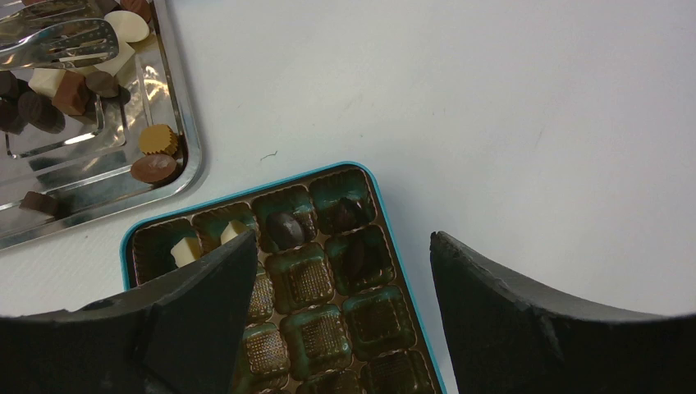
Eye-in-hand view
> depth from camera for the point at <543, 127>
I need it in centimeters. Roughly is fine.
32 cm
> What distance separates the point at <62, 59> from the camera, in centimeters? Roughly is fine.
31 cm
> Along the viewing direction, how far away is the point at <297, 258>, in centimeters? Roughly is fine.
28 cm
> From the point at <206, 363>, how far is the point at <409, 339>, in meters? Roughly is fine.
0.19 m
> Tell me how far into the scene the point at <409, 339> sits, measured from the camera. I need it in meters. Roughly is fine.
0.26 m
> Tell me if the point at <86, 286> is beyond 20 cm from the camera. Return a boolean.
true
